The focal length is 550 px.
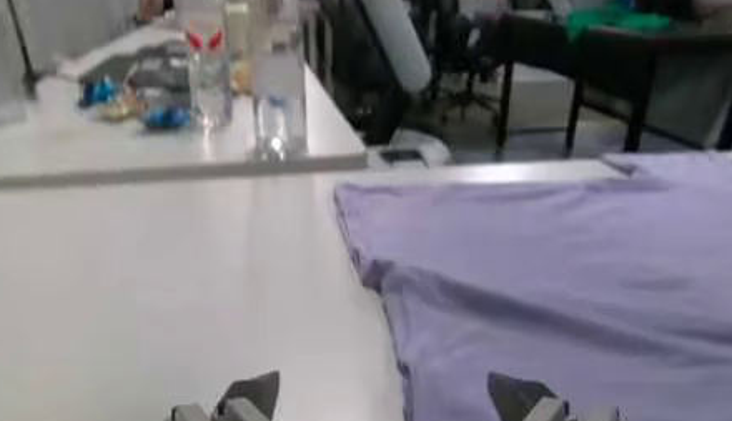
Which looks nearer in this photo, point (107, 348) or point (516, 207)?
point (107, 348)

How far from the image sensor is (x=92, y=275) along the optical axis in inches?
14.73

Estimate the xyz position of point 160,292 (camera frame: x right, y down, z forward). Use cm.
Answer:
(-13.8, 5.5, 36.0)

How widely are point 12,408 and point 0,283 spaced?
0.125 meters

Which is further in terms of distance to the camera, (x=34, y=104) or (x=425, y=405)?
(x=34, y=104)

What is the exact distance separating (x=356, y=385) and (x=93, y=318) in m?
0.172

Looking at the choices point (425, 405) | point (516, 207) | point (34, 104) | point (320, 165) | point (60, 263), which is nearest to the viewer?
point (425, 405)

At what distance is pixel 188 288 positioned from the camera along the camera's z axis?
0.365 m

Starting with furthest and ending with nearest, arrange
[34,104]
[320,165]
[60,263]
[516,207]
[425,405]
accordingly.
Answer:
[34,104] > [320,165] > [516,207] > [60,263] > [425,405]

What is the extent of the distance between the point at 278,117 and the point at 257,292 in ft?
0.958

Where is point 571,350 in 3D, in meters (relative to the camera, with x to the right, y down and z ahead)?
(0.120, 0.082, 0.317)

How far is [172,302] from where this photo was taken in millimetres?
351

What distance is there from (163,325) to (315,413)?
11.9 centimetres

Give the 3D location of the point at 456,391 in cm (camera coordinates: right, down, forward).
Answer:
(4.8, 9.5, 28.3)

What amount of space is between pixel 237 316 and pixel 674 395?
0.255 m

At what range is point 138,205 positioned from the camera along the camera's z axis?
46.7 centimetres

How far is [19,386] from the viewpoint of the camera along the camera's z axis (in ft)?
0.921

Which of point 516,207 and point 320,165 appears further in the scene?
point 320,165

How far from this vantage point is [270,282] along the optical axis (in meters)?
0.374

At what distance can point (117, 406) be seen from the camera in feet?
0.893

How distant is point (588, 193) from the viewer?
501 mm

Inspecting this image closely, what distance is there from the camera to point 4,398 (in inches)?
10.76

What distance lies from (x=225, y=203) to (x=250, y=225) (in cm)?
4.6
